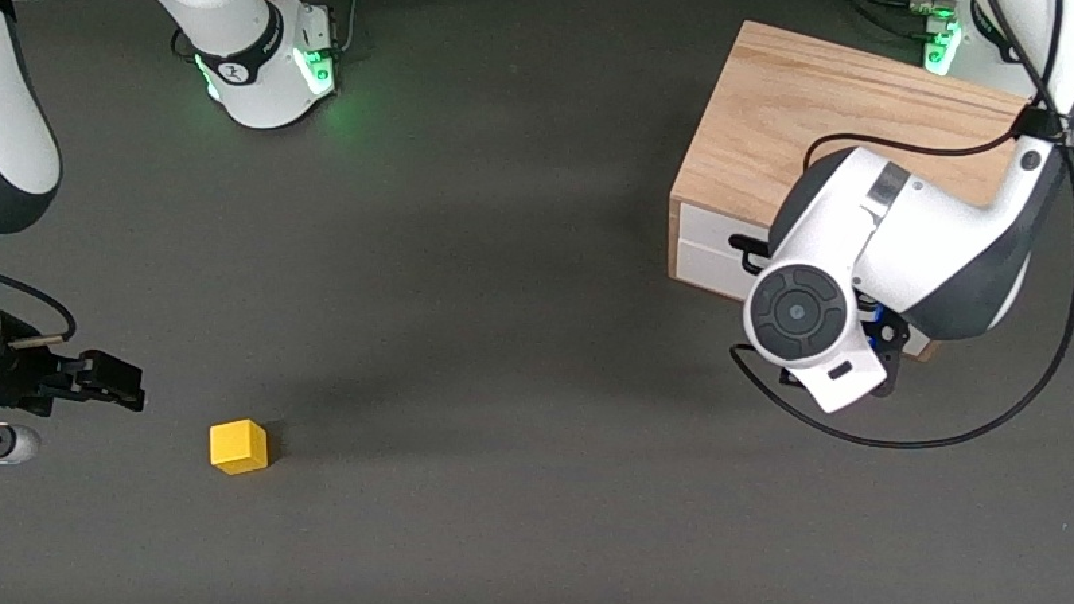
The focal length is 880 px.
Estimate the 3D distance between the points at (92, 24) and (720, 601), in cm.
127.0
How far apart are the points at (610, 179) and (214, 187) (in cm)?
55.9
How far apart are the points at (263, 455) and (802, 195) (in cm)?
75.2
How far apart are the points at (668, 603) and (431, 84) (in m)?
0.81
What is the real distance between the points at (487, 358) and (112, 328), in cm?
50.7
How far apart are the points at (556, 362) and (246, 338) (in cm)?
41.0
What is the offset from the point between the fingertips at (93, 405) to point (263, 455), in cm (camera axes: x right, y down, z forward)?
5.4, 7.1, 26.4
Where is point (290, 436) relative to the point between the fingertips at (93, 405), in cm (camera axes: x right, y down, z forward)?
8.1, 4.9, 28.3
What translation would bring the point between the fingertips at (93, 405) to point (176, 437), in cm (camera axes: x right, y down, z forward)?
-6.3, 5.1, 28.7
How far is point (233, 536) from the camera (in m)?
1.05
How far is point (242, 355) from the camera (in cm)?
114.4
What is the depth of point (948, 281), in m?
0.62
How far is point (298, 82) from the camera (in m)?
1.23
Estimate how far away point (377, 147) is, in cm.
124.9
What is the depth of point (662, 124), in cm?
123.2
